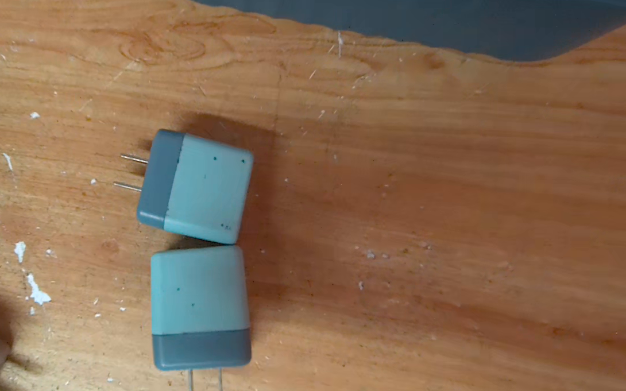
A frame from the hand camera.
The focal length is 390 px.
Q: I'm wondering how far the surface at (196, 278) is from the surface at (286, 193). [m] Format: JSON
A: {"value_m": 0.061}
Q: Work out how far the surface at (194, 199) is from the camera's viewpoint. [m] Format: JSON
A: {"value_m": 0.161}
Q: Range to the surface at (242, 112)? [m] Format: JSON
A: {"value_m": 0.196}
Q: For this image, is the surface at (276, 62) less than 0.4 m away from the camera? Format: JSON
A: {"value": true}
